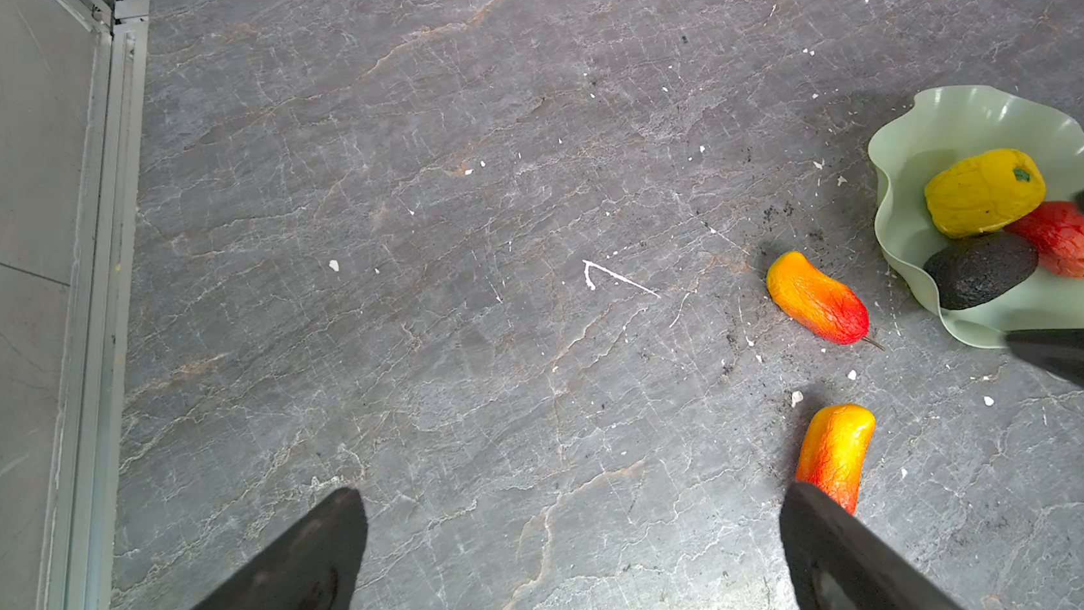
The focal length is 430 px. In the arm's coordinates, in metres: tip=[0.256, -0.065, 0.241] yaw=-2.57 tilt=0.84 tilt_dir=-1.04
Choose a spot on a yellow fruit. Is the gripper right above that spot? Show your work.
Yellow fruit: at (991, 190)
Where the gripper would land: (555, 474)
Offset right in the image ~ 0.341 m
Offset up in the image ~ 0.192 m
Image right, in the arm's axes = (cos(yaw), sin(yaw)) = (cos(-2.57), sin(-2.57)) = (-0.841, -0.541)
Image up, in the arm's axes = (-sin(yaw), cos(yaw)) = (0.541, -0.841)
Move = offset right * image right + offset up * image up = 0.341 * (-0.841, -0.541) + 0.192 * (0.541, -0.841) = (-0.183, -0.346) m
New position = tip + move = (0.256, -0.065) + (-0.183, -0.346) = (0.073, -0.411) m
Length of the move = sqrt((-0.183)**2 + (-0.346)**2) = 0.391 m
Lined up (within 0.02 m)? 0.391 >= 0.02, so no
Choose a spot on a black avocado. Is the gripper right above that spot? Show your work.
Black avocado: at (982, 265)
Where the gripper would land: (555, 474)
Offset right in the image ~ 0.338 m
Offset up in the image ~ 0.141 m
Image right, in the arm's axes = (cos(yaw), sin(yaw)) = (cos(-2.57), sin(-2.57)) = (-0.841, -0.541)
Image up, in the arm's axes = (-sin(yaw), cos(yaw)) = (0.541, -0.841)
Move = offset right * image right + offset up * image up = 0.338 * (-0.841, -0.541) + 0.141 * (0.541, -0.841) = (-0.208, -0.301) m
New position = tip + move = (0.256, -0.065) + (-0.208, -0.301) = (0.048, -0.366) m
Length of the move = sqrt((-0.208)**2 + (-0.301)**2) = 0.366 m
Lined up (within 0.02 m)? 0.366 >= 0.02, so no
